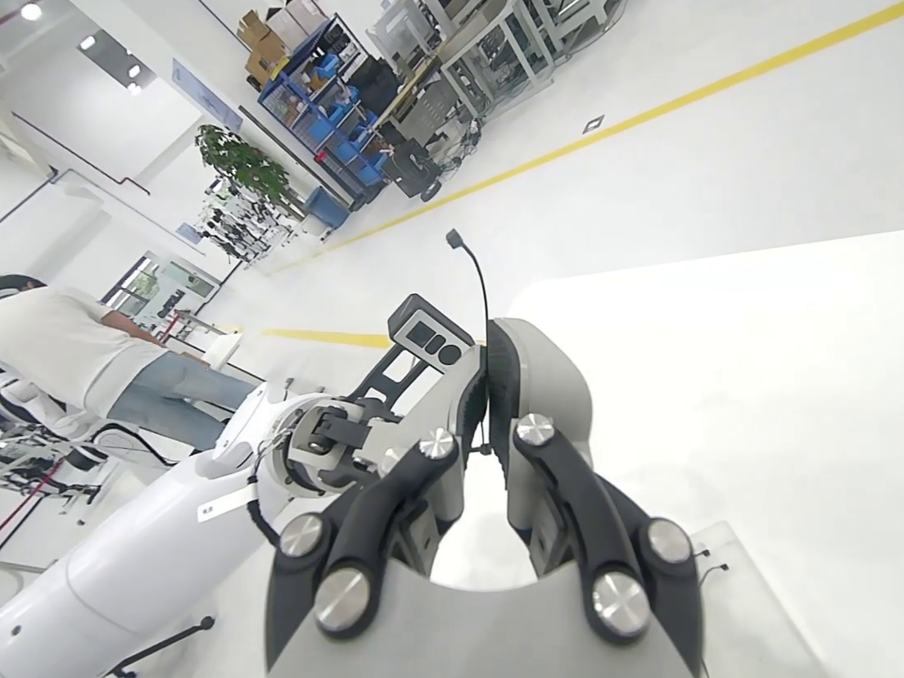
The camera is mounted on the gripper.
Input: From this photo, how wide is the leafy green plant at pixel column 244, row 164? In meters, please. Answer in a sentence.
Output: The leafy green plant at pixel column 244, row 164 has a width of 0.534 meters.
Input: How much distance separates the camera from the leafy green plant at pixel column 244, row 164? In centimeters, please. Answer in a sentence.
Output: The distance between the lens and the leafy green plant at pixel column 244, row 164 is 475.9 centimeters.
